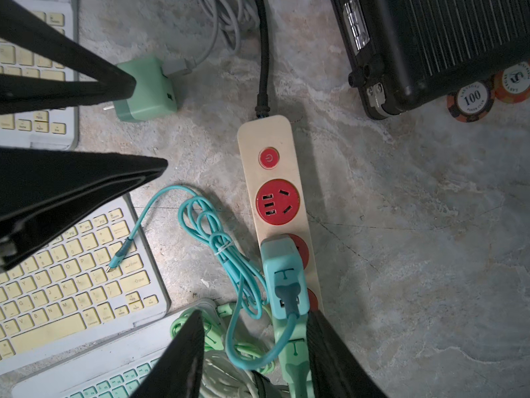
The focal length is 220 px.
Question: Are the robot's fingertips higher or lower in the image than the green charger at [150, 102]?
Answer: lower

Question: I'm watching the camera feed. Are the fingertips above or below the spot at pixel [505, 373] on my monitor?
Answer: above

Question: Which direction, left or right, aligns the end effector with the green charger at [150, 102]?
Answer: left

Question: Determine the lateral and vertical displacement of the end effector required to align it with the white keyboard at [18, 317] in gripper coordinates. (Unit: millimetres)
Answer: 247 millimetres to the left and 124 millimetres down

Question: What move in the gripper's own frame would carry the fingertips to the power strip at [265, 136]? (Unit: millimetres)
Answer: 11 millimetres to the right, 47 millimetres up and 126 millimetres forward

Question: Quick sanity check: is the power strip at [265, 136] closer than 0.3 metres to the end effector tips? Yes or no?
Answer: yes

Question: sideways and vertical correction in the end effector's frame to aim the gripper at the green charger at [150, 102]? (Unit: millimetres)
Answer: 85 millimetres to the left and 70 millimetres up

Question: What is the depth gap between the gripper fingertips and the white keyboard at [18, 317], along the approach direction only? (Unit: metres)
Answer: 0.094 metres

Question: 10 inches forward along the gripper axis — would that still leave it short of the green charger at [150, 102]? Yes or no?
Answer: no

